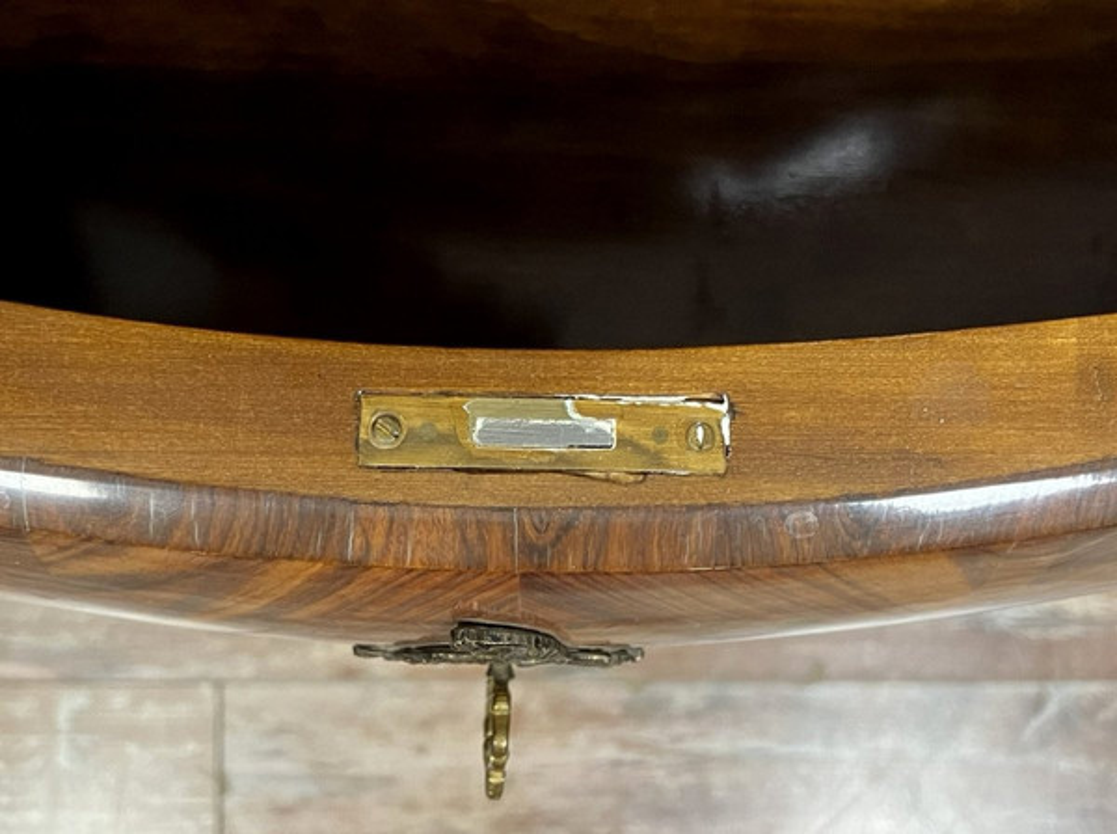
[INFO] depth to the brass lock plate: 39 cm.
[INFO] real distance the point at [883, 460] to the brass lock plate at [544, 432]: 7 cm.
[INFO] depth of the point at [926, 293]: 55 cm.
